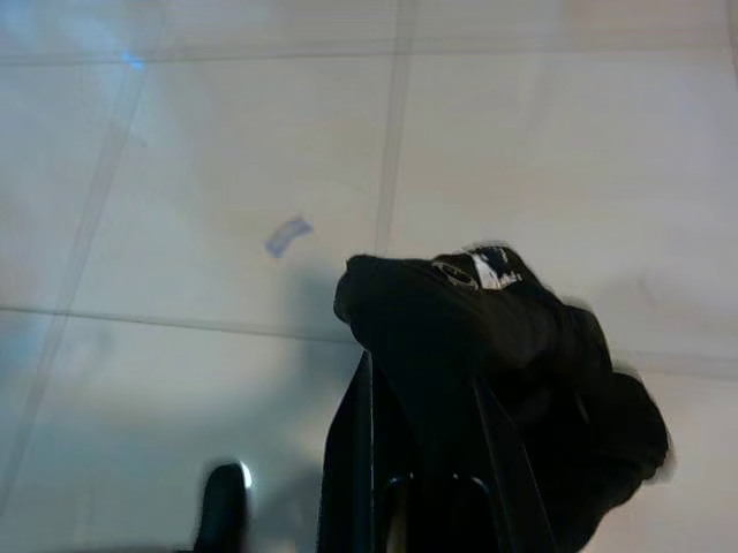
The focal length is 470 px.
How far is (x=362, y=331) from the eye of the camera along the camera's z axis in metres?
0.08

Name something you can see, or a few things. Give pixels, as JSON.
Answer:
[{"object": "black garment", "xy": [506, 357]}]

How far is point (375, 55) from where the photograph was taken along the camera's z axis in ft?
2.95

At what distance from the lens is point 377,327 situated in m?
0.08
